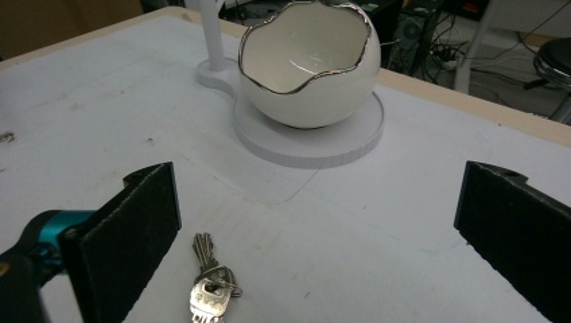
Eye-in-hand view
Tell me how far into the scene the spot at pixel x=453, y=143 sits, measured from the camera. Give it in meters. Leave out the unit.

0.303

The keys is less than 0.1 m from camera, true? (yes/no)

no

Guess how far the white stand is from the lens. Give it in meters. Leave out the unit.

0.281

Could you check if the egg-shaped bowl is closer to the camera than 0.6 m? (yes/no)

yes

